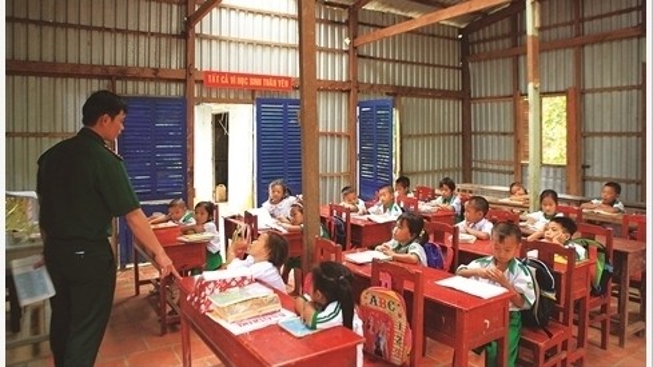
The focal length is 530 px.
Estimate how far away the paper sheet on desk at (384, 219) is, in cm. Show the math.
Edge pixels: (367, 218), (397, 218)
True size: about 32.1 cm
Size in pixels = 397 - 367 = 30 px
Distance = focal length * true size / size in pixels = 530 * 32.1 / 30 = 567.1 cm
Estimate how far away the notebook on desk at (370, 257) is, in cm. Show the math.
Edge pixels: (346, 260), (385, 254)
True size: about 26.9 cm
Size in pixels = sqrt((385 - 346)^2 + (260 - 254)^2) = 39 px
Distance = focal length * true size / size in pixels = 530 * 26.9 / 39 = 365.6 cm
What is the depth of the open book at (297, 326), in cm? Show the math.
Edge pixels: (277, 323), (317, 330)
True size: about 16.7 cm
Size in pixels = sqrt((317 - 277)^2 + (330 - 323)^2) = 41 px
Distance = focal length * true size / size in pixels = 530 * 16.7 / 41 = 215.9 cm
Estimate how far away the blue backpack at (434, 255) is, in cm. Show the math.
Edge pixels: (430, 241), (437, 269)
True size: about 19.7 cm
Size in pixels = sqrt((437 - 430)^2 + (269 - 241)^2) = 29 px
Distance = focal length * true size / size in pixels = 530 * 19.7 / 29 = 360.0 cm
